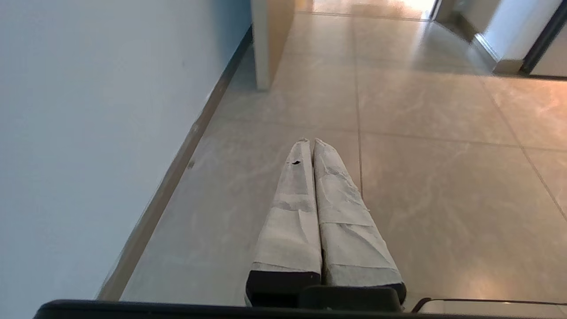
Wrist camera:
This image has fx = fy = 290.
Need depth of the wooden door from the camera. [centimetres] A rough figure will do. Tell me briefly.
Roughly 123 cm from the viewpoint.

